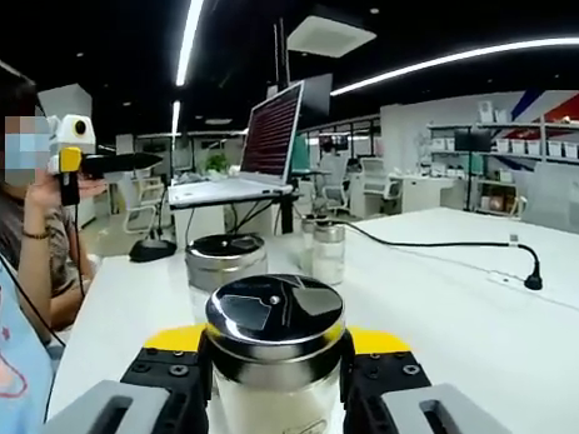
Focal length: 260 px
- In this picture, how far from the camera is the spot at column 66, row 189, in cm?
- The spot at column 66, row 189 sits about 28.9 cm away.
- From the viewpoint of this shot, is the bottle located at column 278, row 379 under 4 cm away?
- no
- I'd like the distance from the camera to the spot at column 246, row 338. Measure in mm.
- Estimated at 79 mm.
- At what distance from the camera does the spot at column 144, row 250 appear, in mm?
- Somewhere near 457 mm.
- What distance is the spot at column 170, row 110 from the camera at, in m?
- Approximately 4.696 m.
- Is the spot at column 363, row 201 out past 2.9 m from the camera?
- yes
